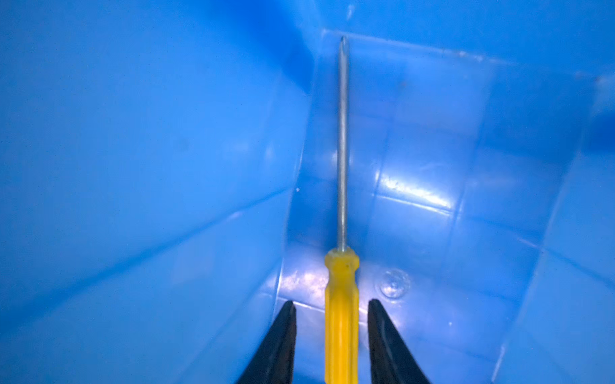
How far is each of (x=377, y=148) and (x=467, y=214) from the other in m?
0.056

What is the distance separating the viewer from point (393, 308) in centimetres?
12.8

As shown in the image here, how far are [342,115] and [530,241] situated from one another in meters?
0.111

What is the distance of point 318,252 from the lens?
0.429 ft

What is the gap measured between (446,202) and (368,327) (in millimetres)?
69

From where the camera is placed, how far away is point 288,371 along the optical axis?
0.248 feet

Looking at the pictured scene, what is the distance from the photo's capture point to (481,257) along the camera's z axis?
11.3 cm

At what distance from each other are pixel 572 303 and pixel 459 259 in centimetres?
4.3

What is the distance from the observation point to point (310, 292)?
136 millimetres

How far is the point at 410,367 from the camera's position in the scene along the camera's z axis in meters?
0.064

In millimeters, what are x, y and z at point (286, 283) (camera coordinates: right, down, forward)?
(-12, 51, 138)

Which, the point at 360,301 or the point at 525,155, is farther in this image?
the point at 360,301

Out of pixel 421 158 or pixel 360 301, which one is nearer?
pixel 421 158

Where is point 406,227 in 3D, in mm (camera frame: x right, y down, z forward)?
(54, 18, 119)

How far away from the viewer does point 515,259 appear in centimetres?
10.9

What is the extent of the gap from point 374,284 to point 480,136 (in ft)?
0.298

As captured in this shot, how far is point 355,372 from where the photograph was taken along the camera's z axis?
0.372 feet

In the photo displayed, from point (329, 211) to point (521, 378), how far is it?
0.121 m

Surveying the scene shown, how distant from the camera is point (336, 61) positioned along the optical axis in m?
0.110

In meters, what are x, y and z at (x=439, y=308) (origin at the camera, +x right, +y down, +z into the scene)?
(0.074, 0.060, 0.122)
